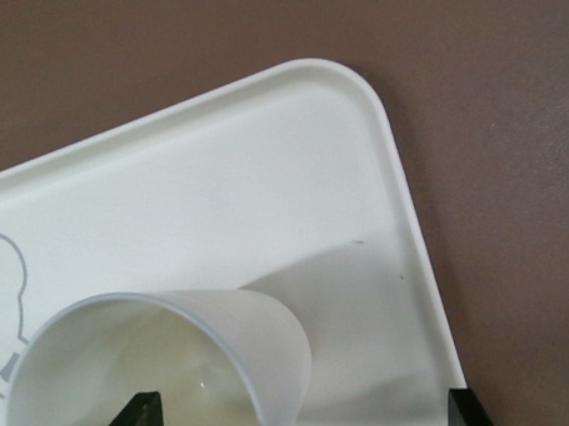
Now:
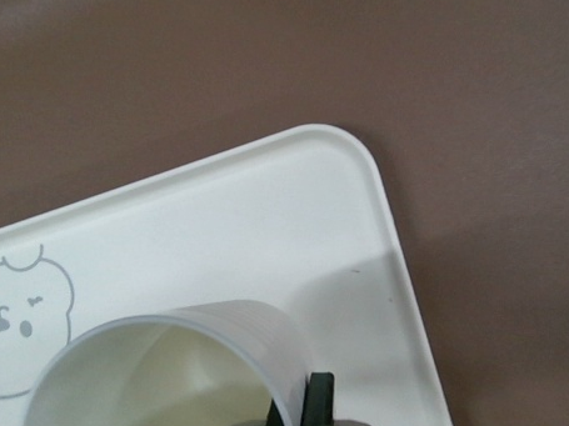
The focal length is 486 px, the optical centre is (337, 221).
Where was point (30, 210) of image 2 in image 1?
out of view
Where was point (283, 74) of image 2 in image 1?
[271, 3]
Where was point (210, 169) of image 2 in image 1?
[183, 119]
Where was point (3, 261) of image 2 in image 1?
out of view
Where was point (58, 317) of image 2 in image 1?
[8, 301]
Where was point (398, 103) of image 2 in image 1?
[412, 33]
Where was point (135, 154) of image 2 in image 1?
[97, 105]
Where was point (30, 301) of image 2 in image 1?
out of view
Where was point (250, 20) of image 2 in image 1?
out of view
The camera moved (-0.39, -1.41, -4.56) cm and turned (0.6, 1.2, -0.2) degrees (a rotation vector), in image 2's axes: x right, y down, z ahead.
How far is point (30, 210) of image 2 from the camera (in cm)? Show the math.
In image 1: out of view, so can't triangulate
Estimated depth ≈ 27.6 cm
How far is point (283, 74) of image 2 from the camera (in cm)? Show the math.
In image 1: (271, 3)
Lens distortion: small
With the camera's turn undone = (271, 3) rotated by (-0.6, -1.2, 0.2) degrees = (262, 8)
Parallax in y = 8 − 74 = -66 px
Pixels from centre = 8 − 221 = -213 px
Depth = (focal length × move down − pixels from centre × move ahead) / parallax = (486 × (-1.41) − (-213) × (-4.56)) / (-66) = (-685.26 − 971.28) / (-66) = -1656.54 / (-66) = 25.1 cm
